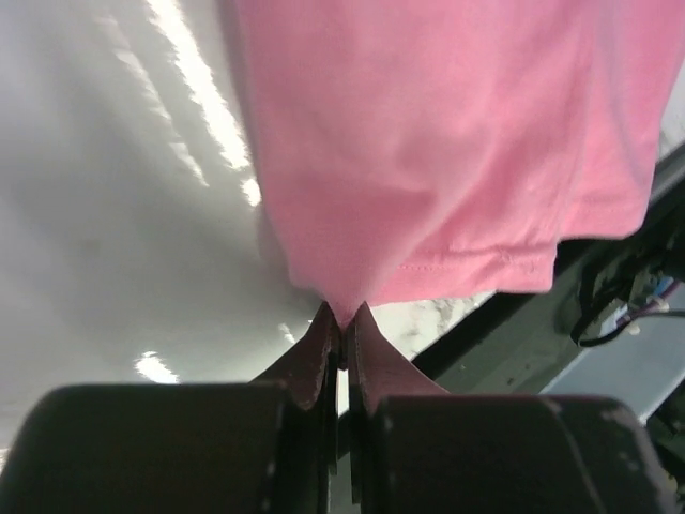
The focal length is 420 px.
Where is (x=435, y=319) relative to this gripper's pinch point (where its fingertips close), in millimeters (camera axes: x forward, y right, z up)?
(46, 42, -10)

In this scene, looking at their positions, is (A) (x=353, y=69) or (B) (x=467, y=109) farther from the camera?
(B) (x=467, y=109)

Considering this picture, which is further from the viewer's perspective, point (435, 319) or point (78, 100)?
point (435, 319)

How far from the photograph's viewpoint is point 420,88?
0.131m

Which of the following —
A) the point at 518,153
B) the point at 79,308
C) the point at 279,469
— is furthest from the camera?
the point at 518,153

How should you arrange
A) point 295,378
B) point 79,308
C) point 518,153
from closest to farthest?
1. point 295,378
2. point 79,308
3. point 518,153

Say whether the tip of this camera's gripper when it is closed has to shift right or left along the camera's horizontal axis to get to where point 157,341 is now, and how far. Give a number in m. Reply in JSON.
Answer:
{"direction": "left", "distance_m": 0.053}

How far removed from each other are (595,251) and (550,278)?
0.075 m

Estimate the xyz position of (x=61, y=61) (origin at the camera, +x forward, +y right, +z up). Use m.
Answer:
(0.080, -0.055, 0.038)

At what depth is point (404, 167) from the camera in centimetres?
14.0

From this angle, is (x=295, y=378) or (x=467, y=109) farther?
(x=467, y=109)

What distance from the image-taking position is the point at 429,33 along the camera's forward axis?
123 millimetres

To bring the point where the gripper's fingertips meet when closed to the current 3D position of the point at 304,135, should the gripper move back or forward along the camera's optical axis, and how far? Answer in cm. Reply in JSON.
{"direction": "back", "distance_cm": 3.2}

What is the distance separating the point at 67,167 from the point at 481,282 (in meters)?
0.154

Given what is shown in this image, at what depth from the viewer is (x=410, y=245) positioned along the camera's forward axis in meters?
0.151

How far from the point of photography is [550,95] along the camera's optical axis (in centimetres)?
16.4

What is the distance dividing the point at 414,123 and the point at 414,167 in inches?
0.57

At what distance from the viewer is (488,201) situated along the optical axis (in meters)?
0.168

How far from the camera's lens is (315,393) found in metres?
0.071

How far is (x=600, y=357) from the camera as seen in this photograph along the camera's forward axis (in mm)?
372

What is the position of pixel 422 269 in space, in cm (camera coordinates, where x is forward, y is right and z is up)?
(16.3, 2.8, -0.4)

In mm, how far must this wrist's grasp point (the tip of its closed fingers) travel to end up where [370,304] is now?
14

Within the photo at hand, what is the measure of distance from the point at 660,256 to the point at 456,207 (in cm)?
22.2

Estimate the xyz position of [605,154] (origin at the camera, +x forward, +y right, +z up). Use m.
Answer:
(0.199, 0.123, 0.050)

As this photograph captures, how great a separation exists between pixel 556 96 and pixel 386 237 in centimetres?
9.3

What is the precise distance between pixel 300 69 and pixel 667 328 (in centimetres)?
53.8

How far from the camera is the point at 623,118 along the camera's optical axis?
0.197m
